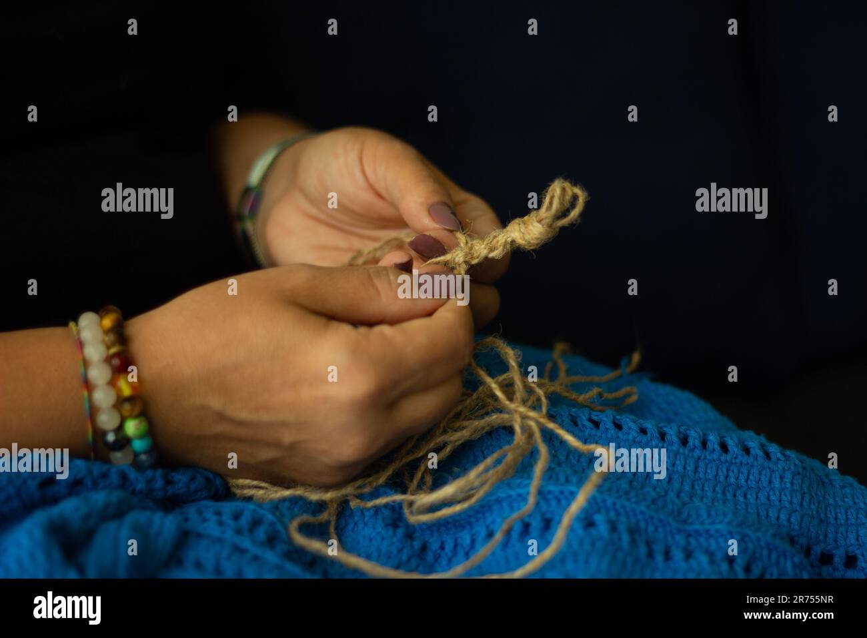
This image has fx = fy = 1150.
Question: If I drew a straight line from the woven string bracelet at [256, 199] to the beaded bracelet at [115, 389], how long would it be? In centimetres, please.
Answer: 20.3 cm.

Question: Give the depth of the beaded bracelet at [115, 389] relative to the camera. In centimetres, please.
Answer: 45.5 cm.

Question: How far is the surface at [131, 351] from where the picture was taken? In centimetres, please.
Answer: 46.4 cm.

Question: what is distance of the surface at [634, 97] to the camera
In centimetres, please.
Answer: 66.8 cm.

